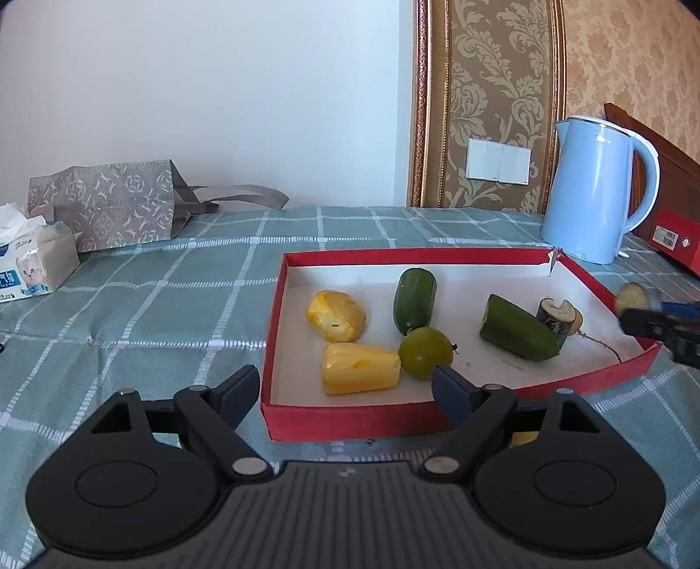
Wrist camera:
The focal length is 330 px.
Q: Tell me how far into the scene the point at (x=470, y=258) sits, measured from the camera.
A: Maybe 13.1 in.
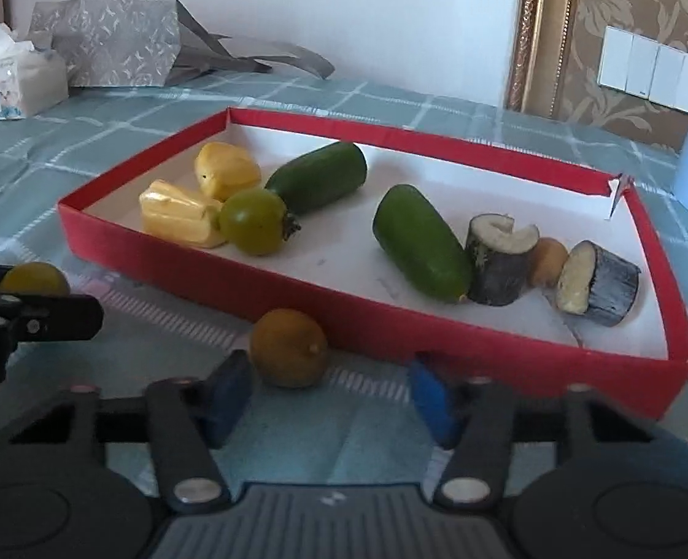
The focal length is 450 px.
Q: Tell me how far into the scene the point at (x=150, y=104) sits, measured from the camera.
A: Maybe 18.4 in.
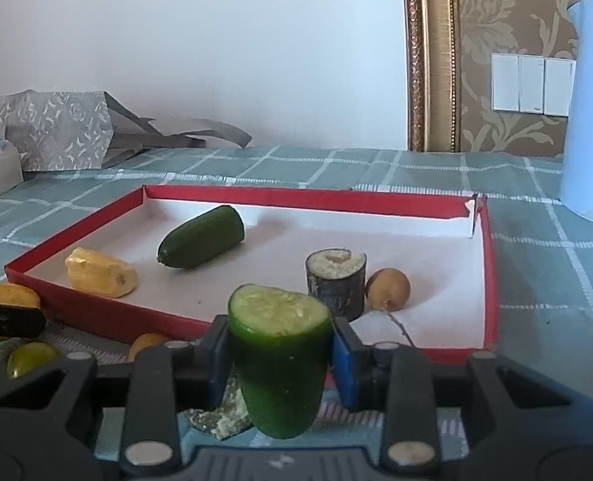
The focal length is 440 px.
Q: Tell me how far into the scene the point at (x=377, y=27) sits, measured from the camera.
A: Maybe 28.1 in.
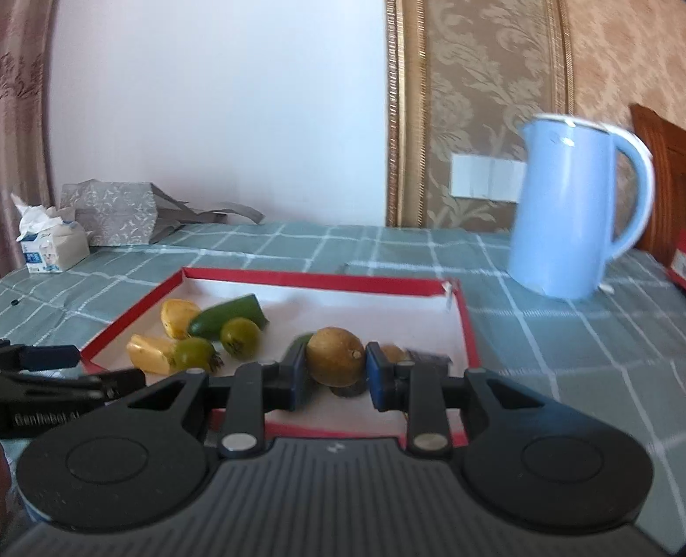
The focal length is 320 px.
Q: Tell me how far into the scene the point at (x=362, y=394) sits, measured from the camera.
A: Maybe 9.3 in.
